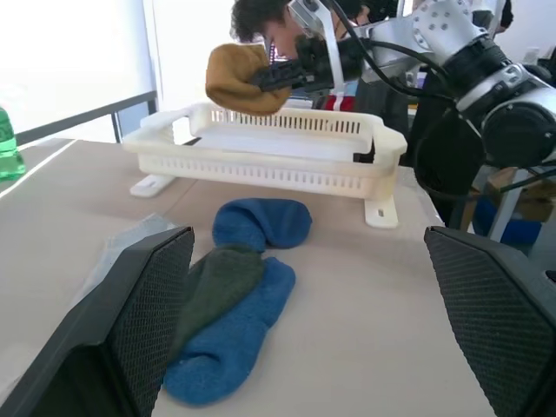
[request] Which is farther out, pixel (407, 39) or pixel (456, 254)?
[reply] pixel (407, 39)
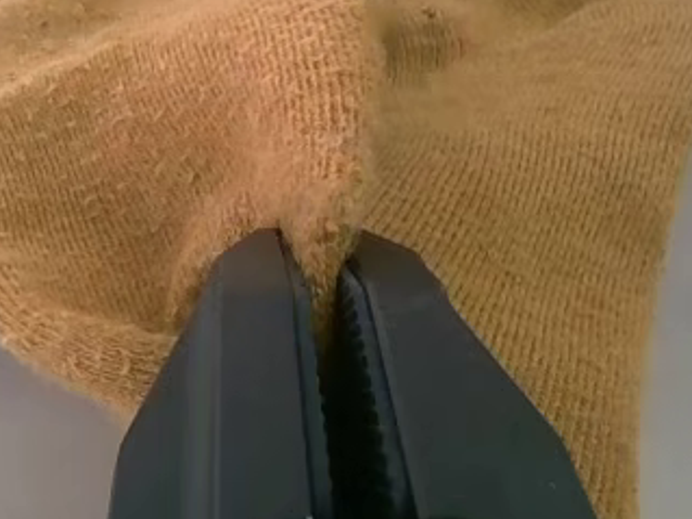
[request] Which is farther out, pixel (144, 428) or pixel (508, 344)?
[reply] pixel (508, 344)
